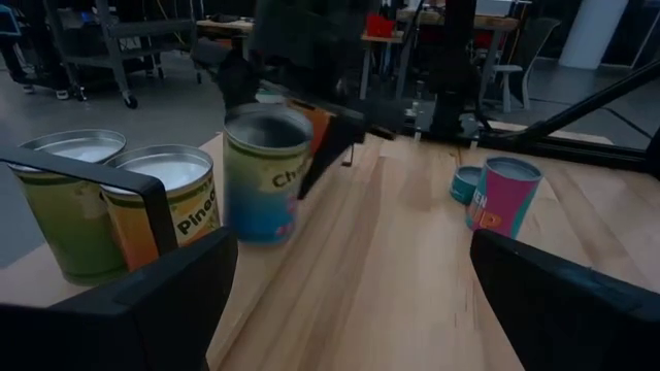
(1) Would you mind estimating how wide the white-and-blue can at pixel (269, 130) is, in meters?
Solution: 0.061 meters
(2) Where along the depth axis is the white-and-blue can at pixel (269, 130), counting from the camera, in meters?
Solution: 0.246 meters
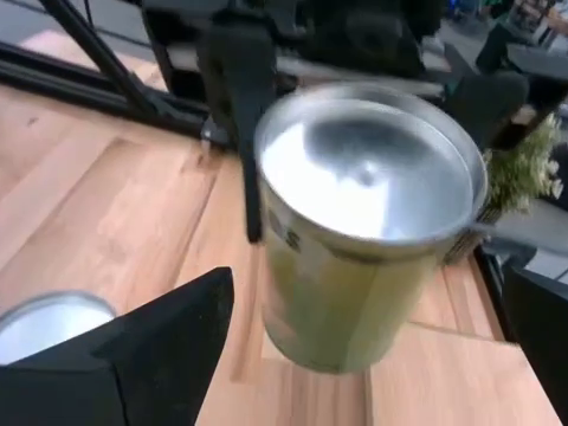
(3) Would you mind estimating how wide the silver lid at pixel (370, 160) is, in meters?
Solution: 0.070 meters
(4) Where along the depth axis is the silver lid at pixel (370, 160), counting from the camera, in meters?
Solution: 0.120 meters
